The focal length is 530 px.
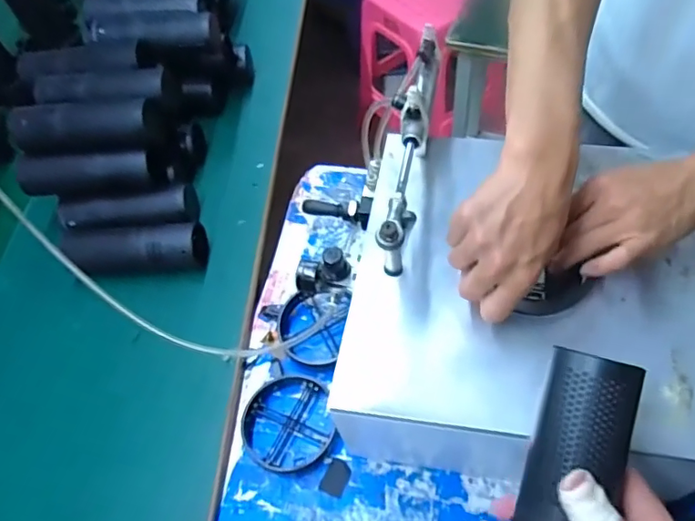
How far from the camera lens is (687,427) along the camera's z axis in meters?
0.361

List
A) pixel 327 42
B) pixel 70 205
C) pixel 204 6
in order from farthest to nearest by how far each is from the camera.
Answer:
pixel 327 42
pixel 204 6
pixel 70 205

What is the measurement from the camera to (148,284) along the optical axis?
637 millimetres

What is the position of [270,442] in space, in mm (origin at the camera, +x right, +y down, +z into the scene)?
(-80, 190, 555)

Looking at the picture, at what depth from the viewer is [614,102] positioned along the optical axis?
62.6 cm

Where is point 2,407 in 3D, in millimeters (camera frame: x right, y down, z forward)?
(-379, 162, 603)

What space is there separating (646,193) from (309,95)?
1.996 metres

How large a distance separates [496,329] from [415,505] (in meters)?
0.205

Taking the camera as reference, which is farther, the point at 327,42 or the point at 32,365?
the point at 327,42

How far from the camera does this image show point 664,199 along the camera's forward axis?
393mm

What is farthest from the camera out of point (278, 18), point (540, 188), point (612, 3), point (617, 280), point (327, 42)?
point (327, 42)

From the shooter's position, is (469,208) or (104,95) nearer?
(469,208)

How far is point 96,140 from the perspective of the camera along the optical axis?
690mm

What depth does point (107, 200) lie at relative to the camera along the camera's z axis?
673mm

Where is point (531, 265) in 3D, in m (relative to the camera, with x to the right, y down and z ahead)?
(0.133, 0.004, 0.372)

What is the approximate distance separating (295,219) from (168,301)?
0.641ft

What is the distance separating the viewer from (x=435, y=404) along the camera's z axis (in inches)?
16.62

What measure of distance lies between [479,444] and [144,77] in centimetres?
61.5

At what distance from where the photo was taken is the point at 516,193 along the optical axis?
372mm

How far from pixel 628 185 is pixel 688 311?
0.114 meters

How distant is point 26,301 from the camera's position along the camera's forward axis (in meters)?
0.637

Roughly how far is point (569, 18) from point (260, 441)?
0.479 m

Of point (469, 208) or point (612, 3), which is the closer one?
point (469, 208)
